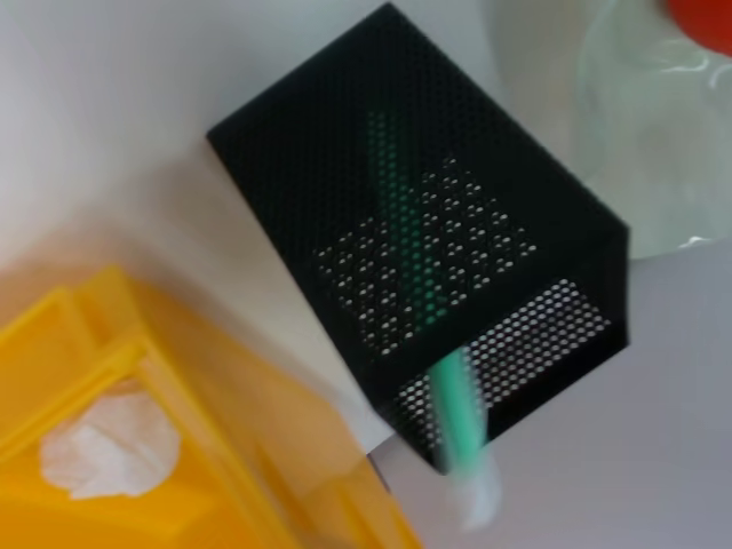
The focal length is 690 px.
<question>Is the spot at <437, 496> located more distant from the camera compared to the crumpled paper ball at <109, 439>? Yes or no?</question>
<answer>Yes.</answer>
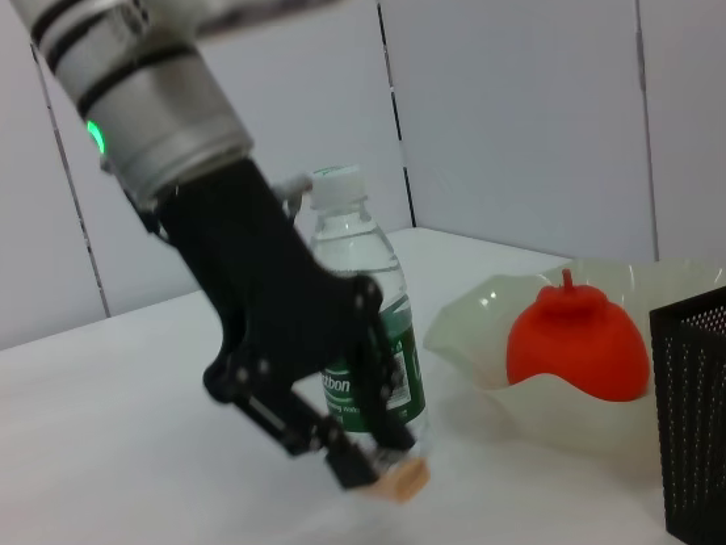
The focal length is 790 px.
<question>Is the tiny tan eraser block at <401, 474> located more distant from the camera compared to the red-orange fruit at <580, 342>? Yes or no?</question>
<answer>No.</answer>
